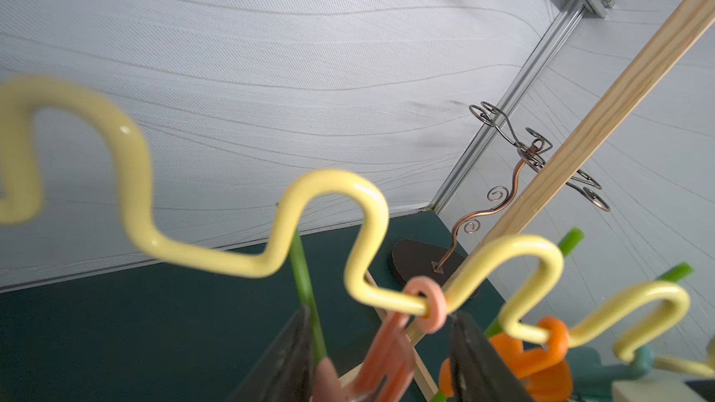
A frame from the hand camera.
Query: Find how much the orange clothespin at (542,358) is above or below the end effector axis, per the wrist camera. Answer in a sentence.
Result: Relative to where the jaws point in the wrist view, the orange clothespin at (542,358) is 0.5 cm down.
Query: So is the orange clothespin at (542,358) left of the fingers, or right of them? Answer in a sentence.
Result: With the gripper as reference, the orange clothespin at (542,358) sits to the right.
